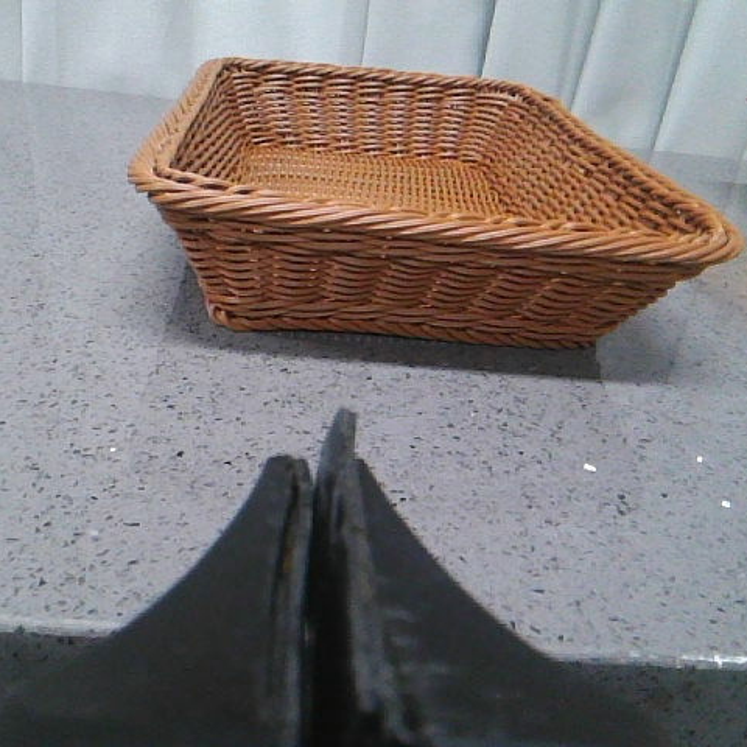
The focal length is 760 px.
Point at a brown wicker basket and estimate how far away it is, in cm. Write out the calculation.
Location: (416, 273)
Opposite edges: (138, 188), (726, 221)
Apparent span = √((726 − 138)² + (221 − 188)²) = 589 px
Real span ≈ 23.2 cm
Distance from the camera = focal length × real span / apparent span = 760 × 23.2 / 589 = 29.9 cm
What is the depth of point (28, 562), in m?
0.20
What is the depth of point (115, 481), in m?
0.23
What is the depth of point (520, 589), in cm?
20.9
